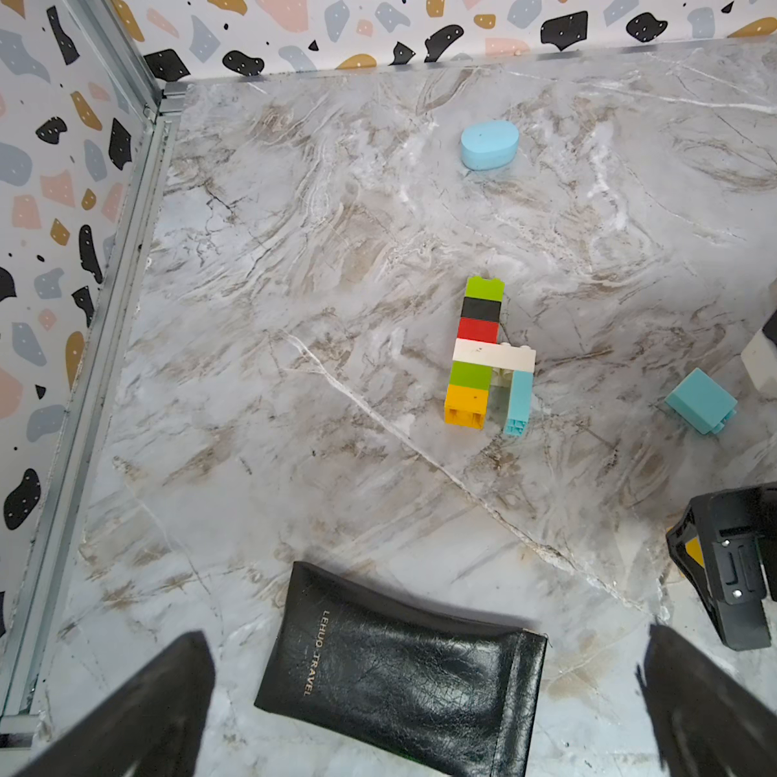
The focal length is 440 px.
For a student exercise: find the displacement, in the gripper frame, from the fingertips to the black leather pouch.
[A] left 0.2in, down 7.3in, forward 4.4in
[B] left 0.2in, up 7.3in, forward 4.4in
[A] left 0.2in, down 7.3in, forward 4.4in
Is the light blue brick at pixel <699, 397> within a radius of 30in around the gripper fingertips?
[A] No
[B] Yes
[B] Yes
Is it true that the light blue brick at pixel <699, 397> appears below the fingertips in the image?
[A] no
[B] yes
[A] no
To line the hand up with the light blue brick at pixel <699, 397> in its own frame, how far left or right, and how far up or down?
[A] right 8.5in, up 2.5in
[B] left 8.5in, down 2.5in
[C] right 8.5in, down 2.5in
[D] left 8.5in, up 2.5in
[C] right 8.5in, down 2.5in
